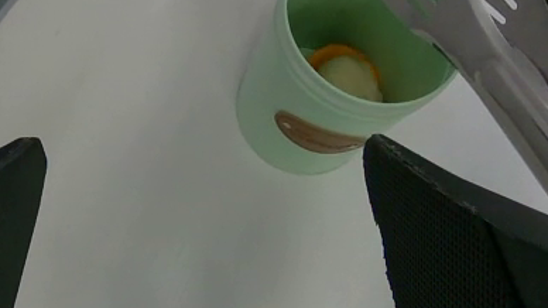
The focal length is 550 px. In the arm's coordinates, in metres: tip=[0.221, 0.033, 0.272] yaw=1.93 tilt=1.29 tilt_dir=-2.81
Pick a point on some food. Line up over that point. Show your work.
Food: at (341, 64)
Going straight down, the gripper lands at: (163, 256)
Offset right in the image ≈ 0.122 m
Offset up in the image ≈ 0.127 m
Image right, in the arm's axes = (cos(yaw), sin(yaw)) = (cos(1.93), sin(1.93)) = (-0.352, 0.936)
Image up, in the arm's axes = (-sin(yaw), cos(yaw)) = (-0.936, -0.352)
Move = offset right * image right + offset up * image up = 0.122 * (-0.352, 0.936) + 0.127 * (-0.936, -0.352) = (-0.162, 0.069) m
Target = tip + move = (0.221, 0.033) + (-0.162, 0.069) = (0.059, 0.102) m
Distance to move = sqrt((-0.162)^2 + 0.069^2) = 0.176 m
Lined up to begin with (within 0.02 m)? 0.176 >= 0.02, so no
